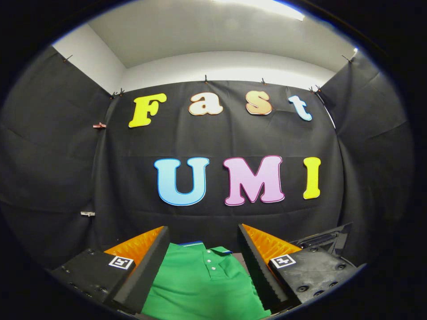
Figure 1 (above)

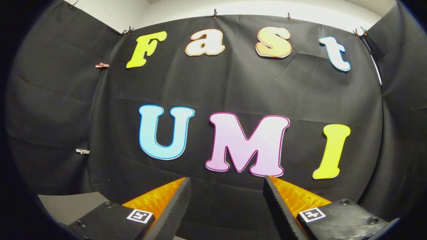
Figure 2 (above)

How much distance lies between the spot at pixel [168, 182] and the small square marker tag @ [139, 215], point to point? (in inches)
approximately 29.3 inches

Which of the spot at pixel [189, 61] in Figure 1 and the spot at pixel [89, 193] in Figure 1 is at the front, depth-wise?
the spot at pixel [89, 193] in Figure 1

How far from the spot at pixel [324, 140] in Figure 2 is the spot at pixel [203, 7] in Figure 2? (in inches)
approximately 52.4 inches

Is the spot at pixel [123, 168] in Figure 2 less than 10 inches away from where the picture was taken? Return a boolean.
false

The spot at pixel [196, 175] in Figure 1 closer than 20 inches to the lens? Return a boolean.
false

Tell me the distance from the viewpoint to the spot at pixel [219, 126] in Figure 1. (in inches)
approximately 34.8 inches

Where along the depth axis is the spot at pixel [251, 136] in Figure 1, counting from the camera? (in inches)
approximately 34.3 inches

